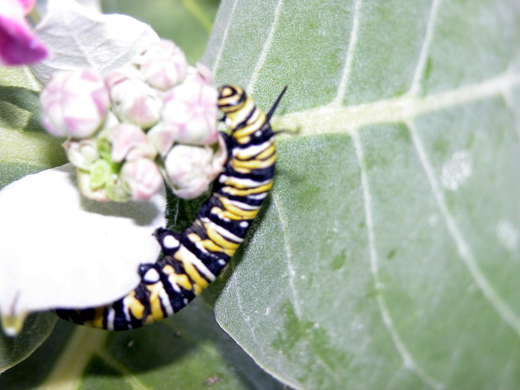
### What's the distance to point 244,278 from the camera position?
In this image, the depth of point 244,278 is roughly 13.8 cm.

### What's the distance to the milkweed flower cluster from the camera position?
In this image, the depth of the milkweed flower cluster is roughly 10.8 cm.

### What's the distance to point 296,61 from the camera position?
In this image, the depth of point 296,61 is roughly 12.9 cm.

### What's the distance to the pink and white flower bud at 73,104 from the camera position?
In this image, the depth of the pink and white flower bud at 73,104 is roughly 10.2 cm.

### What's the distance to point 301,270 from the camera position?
In this image, the depth of point 301,270 is roughly 12.7 cm.

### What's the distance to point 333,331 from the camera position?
In this image, the depth of point 333,331 is roughly 12.4 cm.

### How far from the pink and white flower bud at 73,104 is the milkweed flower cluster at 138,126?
The distance separating the milkweed flower cluster at 138,126 and the pink and white flower bud at 73,104 is roughly 1.0 cm.

